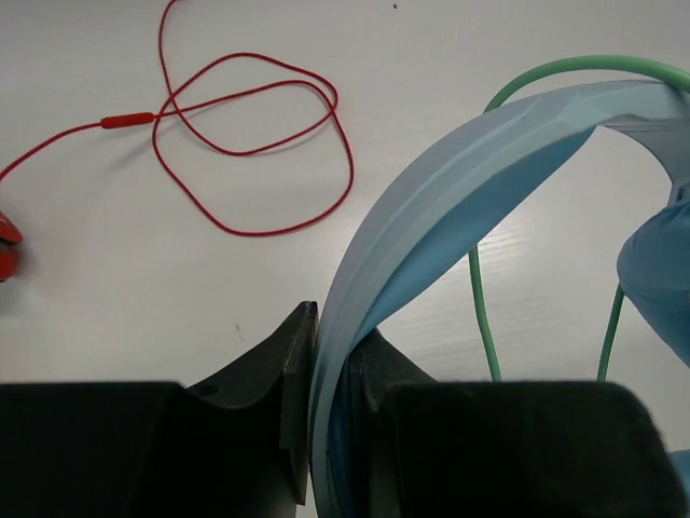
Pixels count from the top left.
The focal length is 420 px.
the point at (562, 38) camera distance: 39.4cm.
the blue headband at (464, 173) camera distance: 9.6cm.
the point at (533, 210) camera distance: 34.2cm.
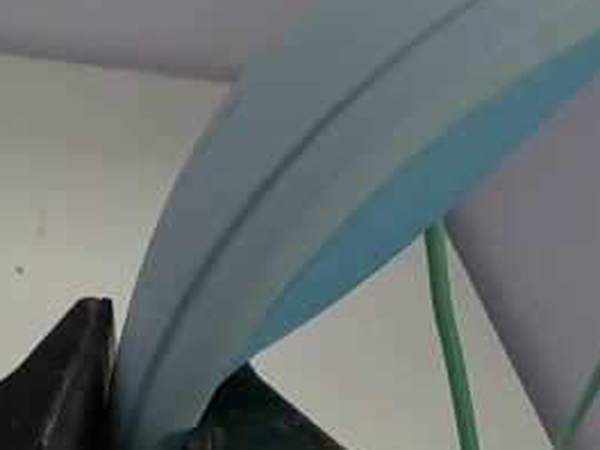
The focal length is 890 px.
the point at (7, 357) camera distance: 59.9cm.
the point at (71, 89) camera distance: 78.7cm.
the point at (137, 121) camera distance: 80.9cm.
